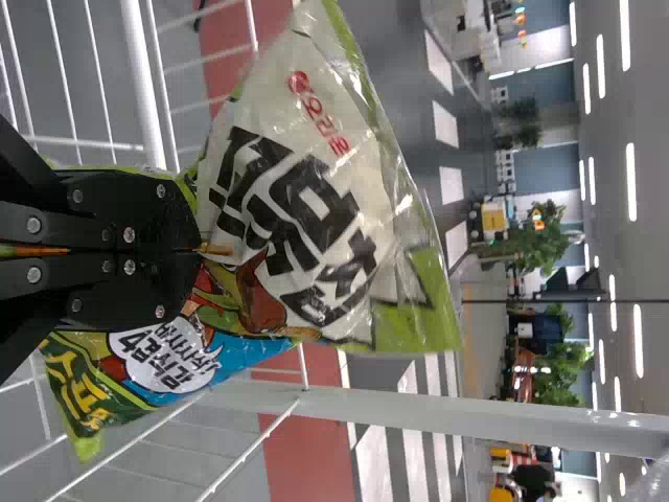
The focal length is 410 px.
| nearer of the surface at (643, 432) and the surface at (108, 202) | surface at (108, 202) |
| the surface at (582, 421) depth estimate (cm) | 21.4 |
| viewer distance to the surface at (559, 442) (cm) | 22.1 |
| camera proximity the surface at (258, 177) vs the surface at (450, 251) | surface at (258, 177) |
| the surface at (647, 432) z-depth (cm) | 20.1 |
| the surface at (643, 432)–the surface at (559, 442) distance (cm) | 3.9 |
